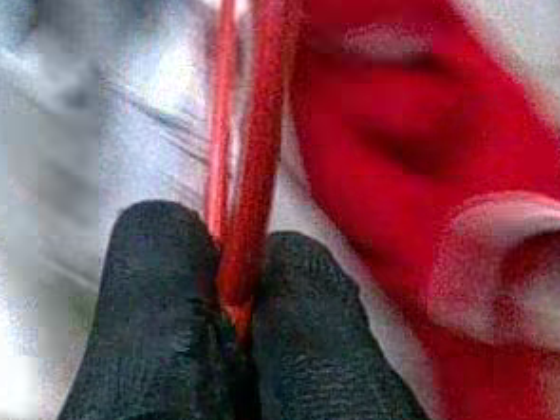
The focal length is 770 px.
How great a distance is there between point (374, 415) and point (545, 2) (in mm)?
1021

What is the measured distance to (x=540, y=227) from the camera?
387 mm

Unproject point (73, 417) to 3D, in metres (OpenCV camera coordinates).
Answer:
(-0.017, 0.017, 0.063)

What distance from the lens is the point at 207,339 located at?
0.225 ft

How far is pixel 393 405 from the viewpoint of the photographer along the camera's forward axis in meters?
0.07

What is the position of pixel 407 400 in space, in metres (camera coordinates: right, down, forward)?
(0.011, 0.017, 0.070)

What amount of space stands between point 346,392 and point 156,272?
2.3 cm

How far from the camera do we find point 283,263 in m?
0.09

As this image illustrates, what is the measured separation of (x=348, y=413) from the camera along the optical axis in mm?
64

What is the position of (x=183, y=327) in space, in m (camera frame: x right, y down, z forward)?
(-0.009, 0.011, 0.068)

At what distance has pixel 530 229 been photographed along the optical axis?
0.39 m

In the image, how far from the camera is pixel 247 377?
75 millimetres

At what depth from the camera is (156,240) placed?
83 mm

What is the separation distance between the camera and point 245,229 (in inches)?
3.09
